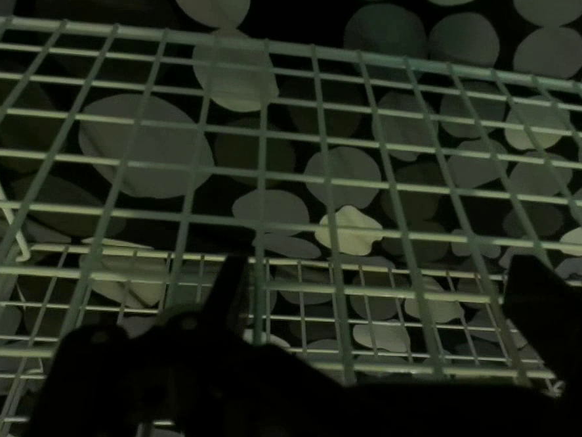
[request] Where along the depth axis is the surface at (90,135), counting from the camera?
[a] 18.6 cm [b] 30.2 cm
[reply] b
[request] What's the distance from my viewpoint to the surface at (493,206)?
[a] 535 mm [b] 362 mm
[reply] b
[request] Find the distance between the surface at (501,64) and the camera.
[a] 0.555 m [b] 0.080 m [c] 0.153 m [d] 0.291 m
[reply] d
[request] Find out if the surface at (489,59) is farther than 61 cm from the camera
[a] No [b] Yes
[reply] a
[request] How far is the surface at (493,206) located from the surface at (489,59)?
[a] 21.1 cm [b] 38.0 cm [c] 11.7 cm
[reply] c
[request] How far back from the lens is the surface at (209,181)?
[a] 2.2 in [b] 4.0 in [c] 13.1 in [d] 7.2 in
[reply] c
